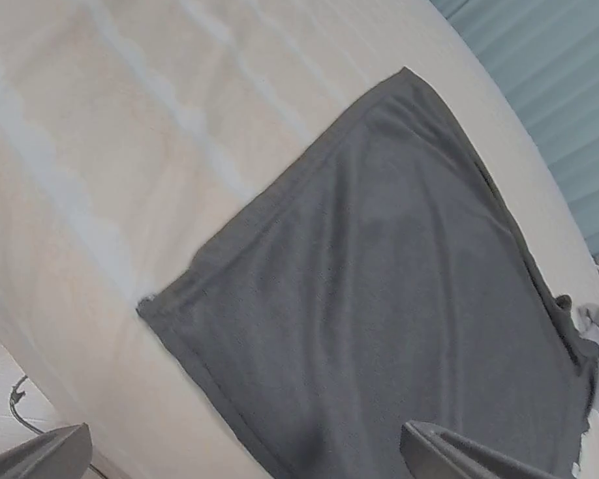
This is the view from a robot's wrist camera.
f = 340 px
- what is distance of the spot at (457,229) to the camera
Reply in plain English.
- I'd say 299 mm.
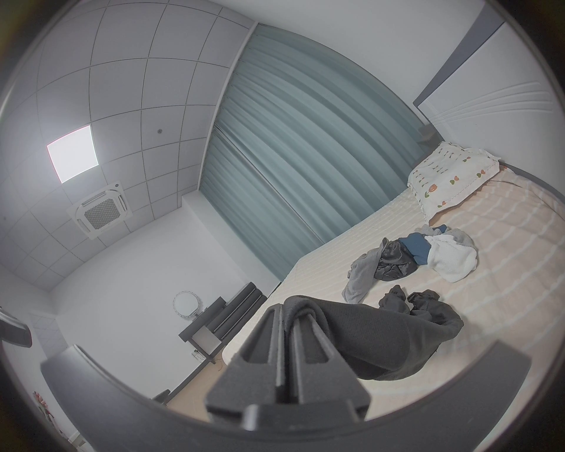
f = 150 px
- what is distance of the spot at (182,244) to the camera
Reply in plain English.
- I'd say 2860 mm.
